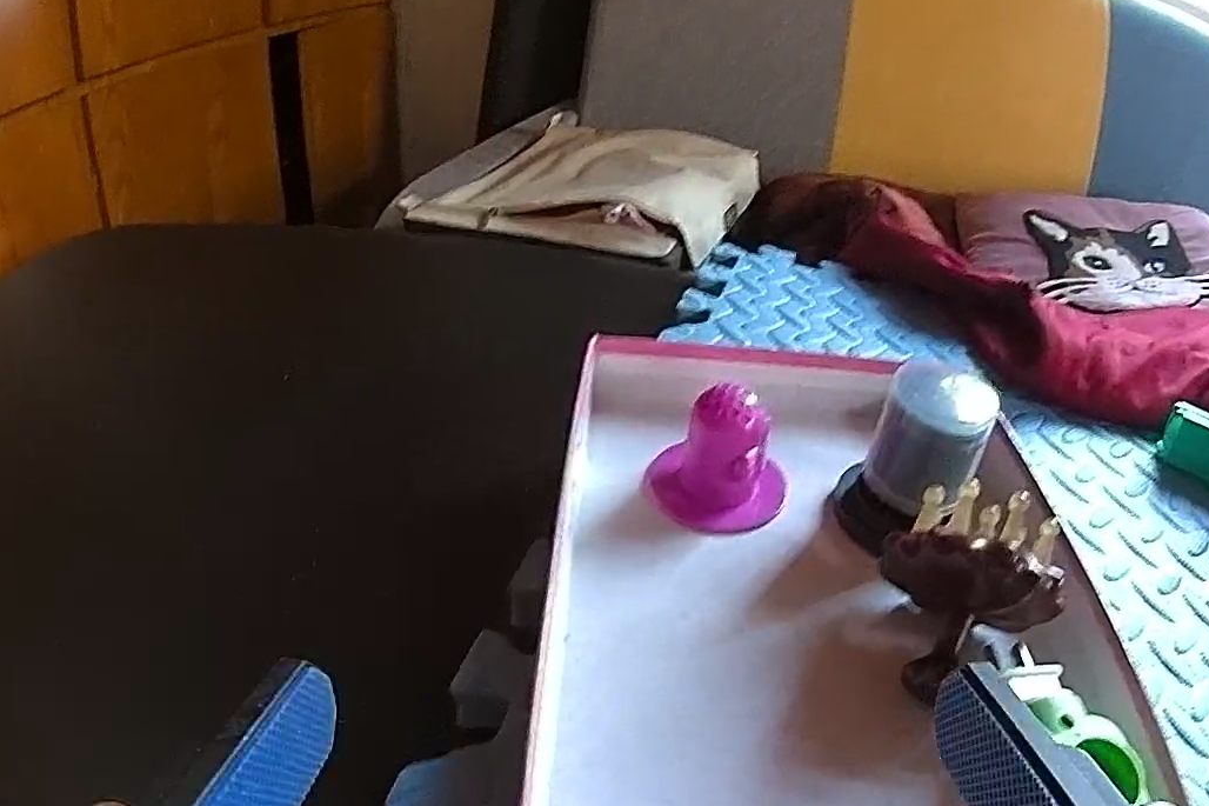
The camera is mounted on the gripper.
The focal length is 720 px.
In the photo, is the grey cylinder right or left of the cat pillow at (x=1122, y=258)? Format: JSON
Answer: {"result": "left"}
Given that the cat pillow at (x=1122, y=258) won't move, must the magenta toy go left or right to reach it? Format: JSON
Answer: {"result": "right"}
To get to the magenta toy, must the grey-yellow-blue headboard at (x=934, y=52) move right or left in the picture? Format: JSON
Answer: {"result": "left"}
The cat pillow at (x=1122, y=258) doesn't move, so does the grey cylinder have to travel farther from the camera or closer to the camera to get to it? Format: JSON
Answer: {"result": "farther"}
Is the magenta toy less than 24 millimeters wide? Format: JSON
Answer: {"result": false}
